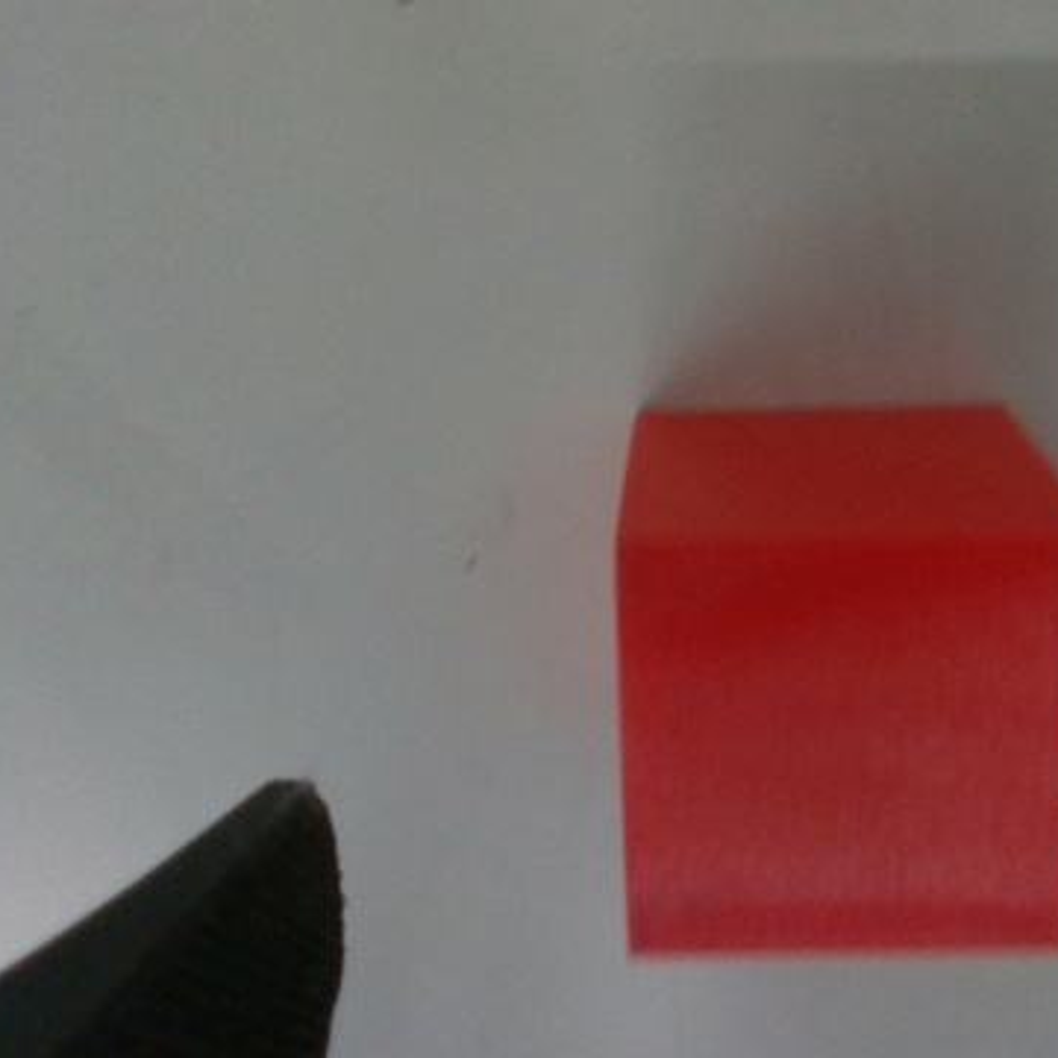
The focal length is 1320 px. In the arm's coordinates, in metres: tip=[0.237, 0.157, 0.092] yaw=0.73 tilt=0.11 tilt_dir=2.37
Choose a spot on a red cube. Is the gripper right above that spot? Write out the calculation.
Red cube: pixel (859, 677)
Going straight down, the gripper lands at: (730, 817)
Offset right in the image ≈ 0.013 m
Offset up in the image ≈ 0.016 m
Image right, in the arm's axes = (cos(yaw), sin(yaw)) = (cos(0.73), sin(0.73)) = (0.745, 0.667)
Image up, in the arm's axes = (-sin(yaw), cos(yaw)) = (-0.667, 0.745)
Move = offset right × image right + offset up × image up = 0.013 × (0.745, 0.667) + 0.016 × (-0.667, 0.745) = (-0.001, 0.021) m
New position = tip + move = (0.237, 0.157) + (-0.001, 0.021) = (0.236, 0.178) m
Length of the move = √((-0.001)² + 0.021²) = 0.021 m
Lined up (within 0.02 m)? 0.021 ≥ 0.02, so no
